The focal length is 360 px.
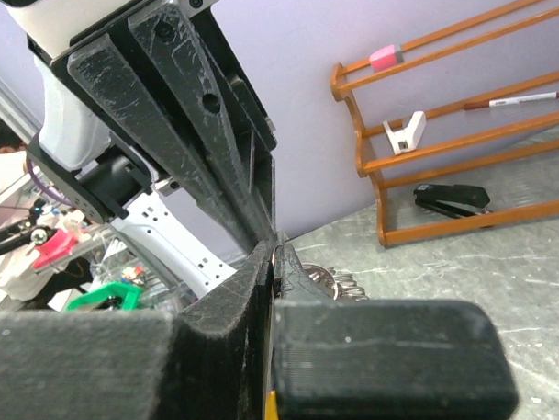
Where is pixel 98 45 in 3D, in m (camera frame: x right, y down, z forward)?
(-0.071, -0.064, 0.141)

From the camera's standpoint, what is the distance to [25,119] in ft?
2.18

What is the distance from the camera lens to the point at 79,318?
0.03m

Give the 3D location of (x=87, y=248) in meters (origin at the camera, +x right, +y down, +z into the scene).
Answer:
(-0.702, 0.141, 1.337)

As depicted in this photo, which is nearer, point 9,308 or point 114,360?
point 114,360

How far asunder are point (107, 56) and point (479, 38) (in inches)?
20.84

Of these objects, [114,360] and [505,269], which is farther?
[505,269]

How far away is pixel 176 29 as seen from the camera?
14.5 cm

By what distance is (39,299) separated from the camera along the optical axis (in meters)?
1.52

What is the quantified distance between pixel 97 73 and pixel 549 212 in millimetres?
648

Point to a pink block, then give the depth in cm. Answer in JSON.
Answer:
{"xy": [385, 53], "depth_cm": 57.1}

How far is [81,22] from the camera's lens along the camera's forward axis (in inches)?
5.87

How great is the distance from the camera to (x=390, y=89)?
676 mm

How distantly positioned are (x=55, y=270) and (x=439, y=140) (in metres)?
1.41

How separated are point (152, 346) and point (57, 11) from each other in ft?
0.54

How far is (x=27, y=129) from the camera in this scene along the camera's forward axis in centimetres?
66.3

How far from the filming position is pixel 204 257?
0.52 metres

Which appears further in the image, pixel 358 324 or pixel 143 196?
pixel 143 196
